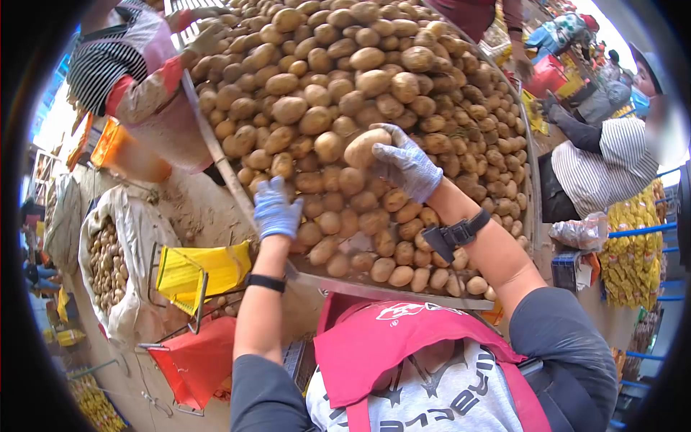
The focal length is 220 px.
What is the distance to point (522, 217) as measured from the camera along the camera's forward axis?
63.6cm

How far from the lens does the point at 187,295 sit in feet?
2.118

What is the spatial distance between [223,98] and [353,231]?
0.470 meters

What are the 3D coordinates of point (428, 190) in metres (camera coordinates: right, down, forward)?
(0.102, -0.037, 0.312)

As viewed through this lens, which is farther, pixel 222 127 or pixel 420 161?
pixel 222 127

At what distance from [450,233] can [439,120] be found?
0.292 metres

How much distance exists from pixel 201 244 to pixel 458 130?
5.234 ft

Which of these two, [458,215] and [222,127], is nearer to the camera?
[458,215]

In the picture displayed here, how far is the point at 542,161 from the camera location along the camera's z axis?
0.605 meters

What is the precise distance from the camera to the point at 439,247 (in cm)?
34.6

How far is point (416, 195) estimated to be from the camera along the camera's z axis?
32.9cm

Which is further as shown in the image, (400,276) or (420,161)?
(400,276)

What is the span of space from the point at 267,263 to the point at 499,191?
0.645m

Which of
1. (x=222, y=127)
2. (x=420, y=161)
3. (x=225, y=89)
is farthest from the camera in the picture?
(x=222, y=127)

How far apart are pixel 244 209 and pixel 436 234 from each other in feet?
1.289

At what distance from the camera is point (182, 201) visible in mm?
1256

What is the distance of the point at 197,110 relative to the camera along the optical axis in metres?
0.438

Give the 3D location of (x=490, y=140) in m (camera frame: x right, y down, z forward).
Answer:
(0.411, -0.233, 0.571)

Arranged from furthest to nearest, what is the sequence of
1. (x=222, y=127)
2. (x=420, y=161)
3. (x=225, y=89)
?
(x=222, y=127)
(x=225, y=89)
(x=420, y=161)

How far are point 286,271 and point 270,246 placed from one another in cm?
12.0

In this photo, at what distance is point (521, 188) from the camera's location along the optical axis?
62.6 cm

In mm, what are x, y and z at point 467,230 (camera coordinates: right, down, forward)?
(160, 21, 297)

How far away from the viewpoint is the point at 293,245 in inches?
18.40
